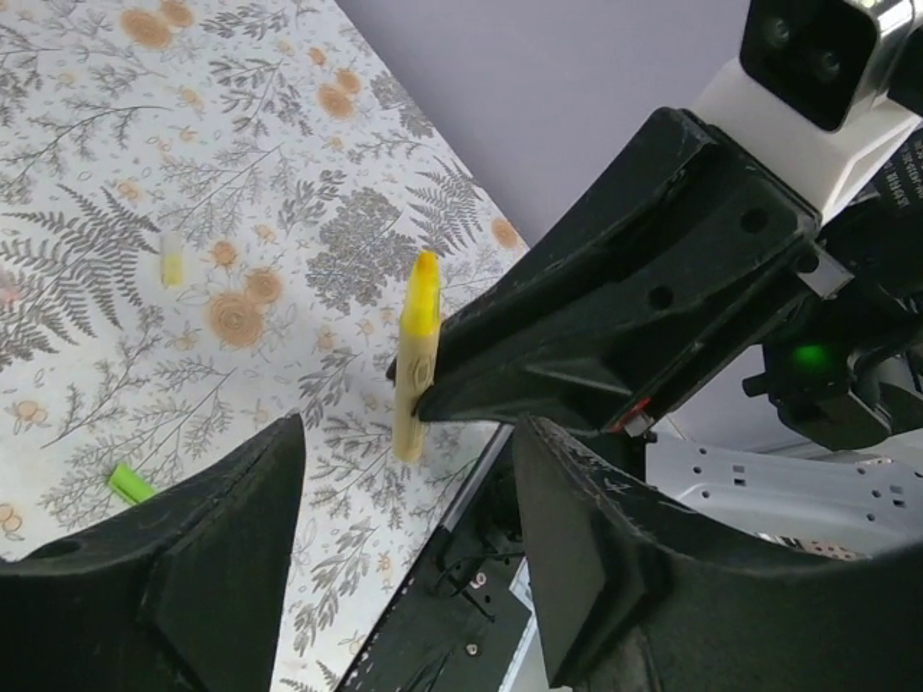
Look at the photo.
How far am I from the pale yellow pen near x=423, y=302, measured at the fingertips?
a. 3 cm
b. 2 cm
a
